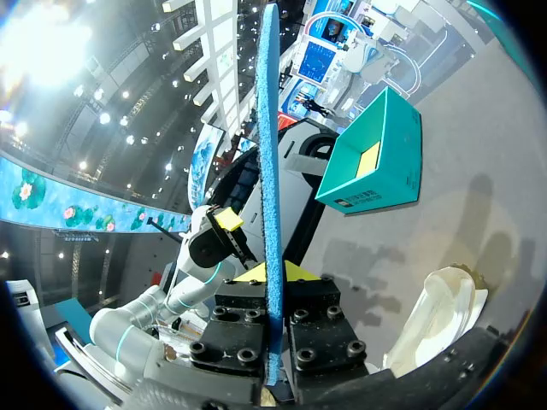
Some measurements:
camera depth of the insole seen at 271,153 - 2.7in
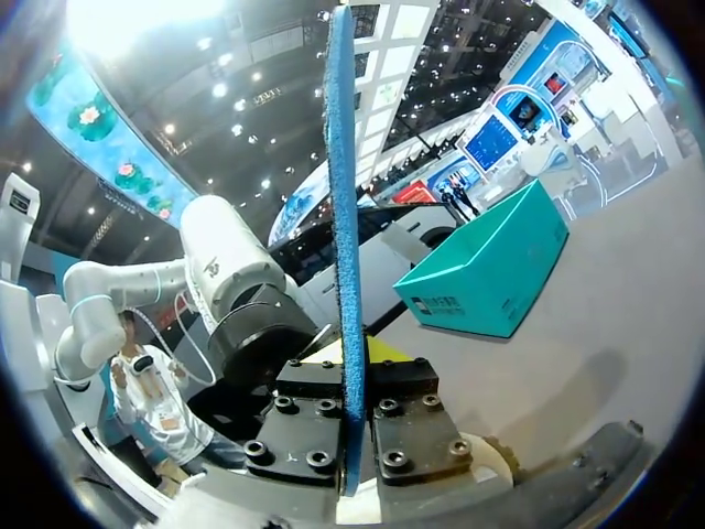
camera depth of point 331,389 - 2.9in
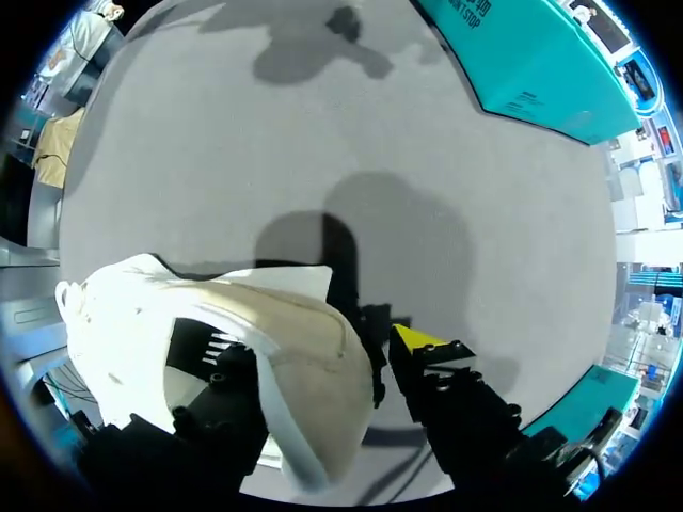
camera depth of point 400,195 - 6.2in
